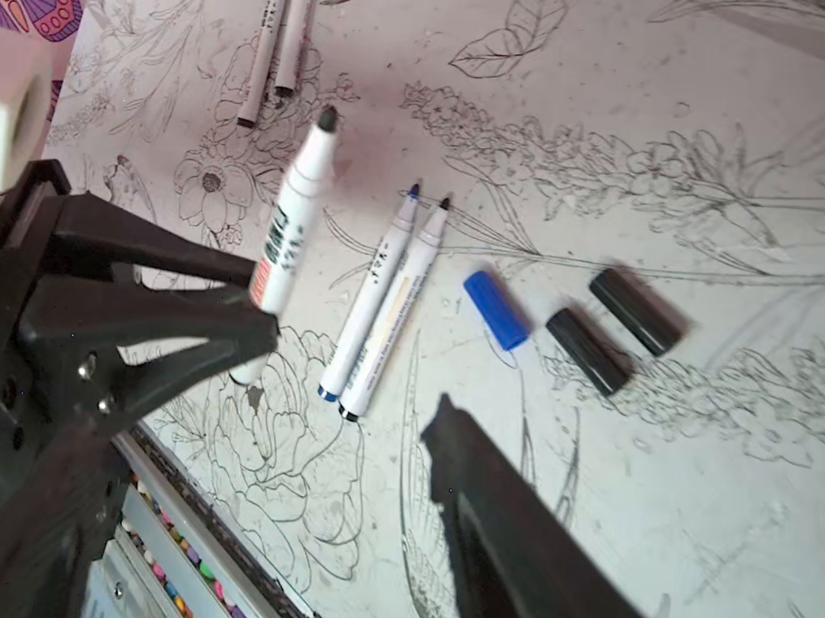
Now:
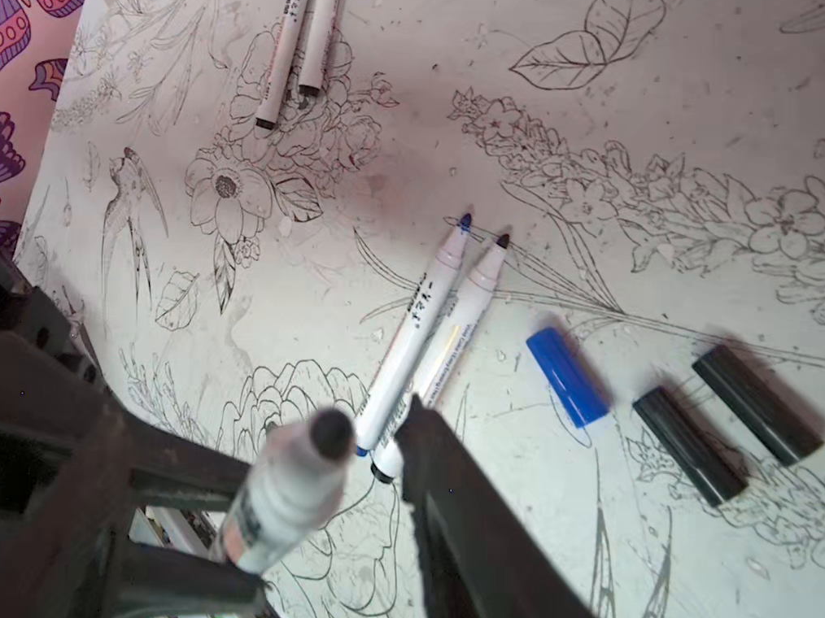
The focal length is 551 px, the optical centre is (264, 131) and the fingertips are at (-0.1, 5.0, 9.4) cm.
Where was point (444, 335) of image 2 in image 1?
[398, 287]
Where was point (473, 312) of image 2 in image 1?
[421, 265]
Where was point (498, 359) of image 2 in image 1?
[442, 305]
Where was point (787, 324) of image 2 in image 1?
[658, 249]
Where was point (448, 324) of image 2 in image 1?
[401, 277]
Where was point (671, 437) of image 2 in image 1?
[575, 348]
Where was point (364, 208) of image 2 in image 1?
[332, 189]
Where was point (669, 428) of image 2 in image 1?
[573, 340]
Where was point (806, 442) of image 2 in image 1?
[671, 337]
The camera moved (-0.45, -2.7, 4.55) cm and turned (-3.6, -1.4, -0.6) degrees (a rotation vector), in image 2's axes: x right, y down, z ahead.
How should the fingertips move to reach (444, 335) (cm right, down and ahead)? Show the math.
Same point in image 1: (398, 287)
Lens distortion: small
Without the rotation = (398, 287) rotated by (3.6, 1.4, 0.6) degrees = (409, 252)
Parallax in y = 252 - 335 = -83 px
Pixels from centre = 252 - 131 = 121 px
Depth = (focal length * move down - pixels from centre * move ahead) / parallax = (551 * (-2.7) - 121 * 4.55) / (-83) = (-1487.7 - 550.55) / (-83) = -2038.25 / (-83) = 24.6 cm
Right of the camera ≈ 8.1 cm
Down from the camera ≈ 8.6 cm
From the fingertips = (right, down, depth) - fingertips = (8.1, 8.6, 24.6) - (-0.1, 5.0, 9.4) = (8.2, 3.6, 15.2) cm
Between the fingers? no
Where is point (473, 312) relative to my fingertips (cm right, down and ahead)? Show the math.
Same point in image 1: (421, 265)
Lens distortion: small
Without the rotation = (421, 265) rotated by (3.6, 1.4, 0.6) degrees = (432, 231)
Parallax in y = 231 - 312 = -81 px
Pixels from centre = 231 - 131 = 100 px
Depth = (focal length * move down - pixels from centre * move ahead) / parallax = (551 * (-2.7) - 100 * 4.55) / (-81) = (-1487.7 - 455) / (-81) = -1942.7 / (-81) = 24.0 cm
Right of the camera ≈ 9.1 cm
Down from the camera ≈ 7.4 cm
From the fingertips = (right, down, depth) - fingertips = (9.1, 7.4, 24.0) - (-0.1, 5.0, 9.4) = (9.2, 2.4, 14.6) cm
Between the fingers? no
